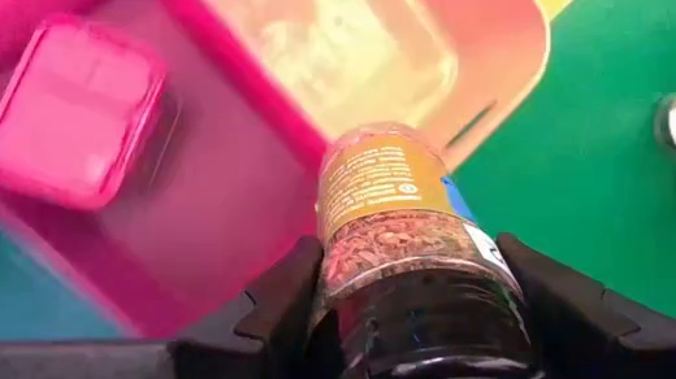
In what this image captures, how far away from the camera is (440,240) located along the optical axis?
0.260 feet

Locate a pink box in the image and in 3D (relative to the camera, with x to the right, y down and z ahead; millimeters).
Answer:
[72,108], at (-102, -31, 168)

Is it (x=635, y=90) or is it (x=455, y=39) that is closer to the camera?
(x=455, y=39)

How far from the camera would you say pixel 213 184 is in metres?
0.262

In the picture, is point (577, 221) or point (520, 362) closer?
point (520, 362)

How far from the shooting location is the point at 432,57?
29.5cm

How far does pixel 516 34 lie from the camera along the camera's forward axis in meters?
0.247

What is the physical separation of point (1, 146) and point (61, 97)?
2.7cm

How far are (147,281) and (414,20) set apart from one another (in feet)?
0.783

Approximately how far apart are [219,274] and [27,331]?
10.2 centimetres

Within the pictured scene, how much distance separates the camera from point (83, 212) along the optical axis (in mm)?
241

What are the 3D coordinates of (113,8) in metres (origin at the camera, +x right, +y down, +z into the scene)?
(-0.126, -0.102, 0.244)

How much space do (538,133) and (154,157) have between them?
280 mm

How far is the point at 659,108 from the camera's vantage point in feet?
1.165

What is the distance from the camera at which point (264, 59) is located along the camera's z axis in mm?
266

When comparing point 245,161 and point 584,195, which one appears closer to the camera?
point 245,161

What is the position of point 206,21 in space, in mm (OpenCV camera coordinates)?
(-66, -84, 214)

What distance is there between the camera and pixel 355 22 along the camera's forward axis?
28.1 cm
